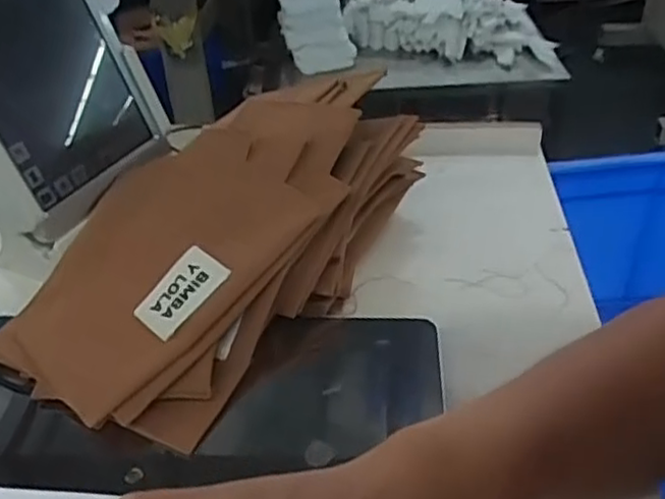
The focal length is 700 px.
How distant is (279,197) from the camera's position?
468mm

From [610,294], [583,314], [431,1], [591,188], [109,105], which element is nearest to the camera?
[583,314]

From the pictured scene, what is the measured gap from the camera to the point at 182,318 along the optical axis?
430mm

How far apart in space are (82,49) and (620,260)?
597 mm

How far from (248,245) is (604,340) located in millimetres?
219

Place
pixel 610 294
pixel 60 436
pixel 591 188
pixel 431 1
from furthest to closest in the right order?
pixel 431 1, pixel 610 294, pixel 591 188, pixel 60 436

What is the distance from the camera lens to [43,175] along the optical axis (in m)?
0.514

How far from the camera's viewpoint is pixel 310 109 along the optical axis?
1.632ft

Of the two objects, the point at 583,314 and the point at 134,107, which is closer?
the point at 583,314

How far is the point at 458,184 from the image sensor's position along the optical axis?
2.047ft

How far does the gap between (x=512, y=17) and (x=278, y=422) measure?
150.2 centimetres

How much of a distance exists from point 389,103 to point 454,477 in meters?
1.397

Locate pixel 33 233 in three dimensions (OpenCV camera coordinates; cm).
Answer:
(-21.7, -1.1, 50.8)

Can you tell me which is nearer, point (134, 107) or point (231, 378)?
point (231, 378)

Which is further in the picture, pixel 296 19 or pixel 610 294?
pixel 296 19

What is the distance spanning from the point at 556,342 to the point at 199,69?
1760 mm

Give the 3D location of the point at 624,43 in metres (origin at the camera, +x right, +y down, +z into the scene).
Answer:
(1.072, -0.756, 2.581)

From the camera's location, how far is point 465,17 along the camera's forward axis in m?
1.666

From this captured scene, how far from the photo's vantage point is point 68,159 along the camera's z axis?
53.8 centimetres

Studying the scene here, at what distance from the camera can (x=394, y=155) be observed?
52.0 cm

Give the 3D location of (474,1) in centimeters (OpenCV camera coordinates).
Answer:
(34.1, -59.8, 169.6)

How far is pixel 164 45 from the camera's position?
77.27 inches

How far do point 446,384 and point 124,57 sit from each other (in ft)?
1.189
